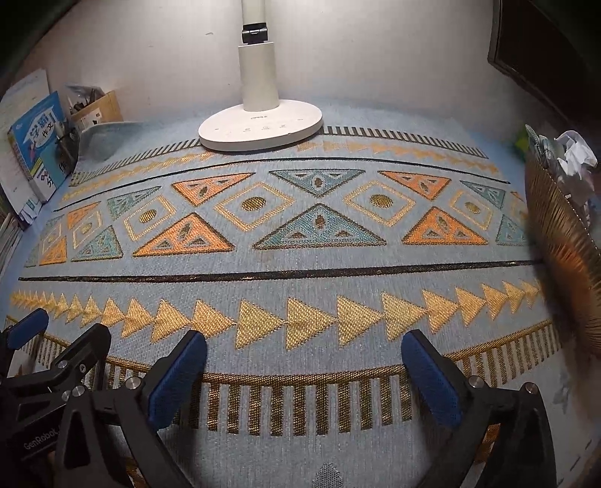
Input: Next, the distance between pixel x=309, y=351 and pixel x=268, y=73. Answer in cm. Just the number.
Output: 30.5
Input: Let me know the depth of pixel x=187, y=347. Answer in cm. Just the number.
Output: 8.9
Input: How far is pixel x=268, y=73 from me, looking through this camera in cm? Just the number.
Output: 21.2
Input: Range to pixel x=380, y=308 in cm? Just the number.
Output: 12.1
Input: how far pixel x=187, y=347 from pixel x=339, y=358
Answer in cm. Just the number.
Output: 7.2
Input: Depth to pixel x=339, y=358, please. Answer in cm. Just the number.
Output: 10.6
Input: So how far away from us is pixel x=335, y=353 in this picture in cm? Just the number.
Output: 10.8
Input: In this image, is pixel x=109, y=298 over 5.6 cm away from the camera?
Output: yes
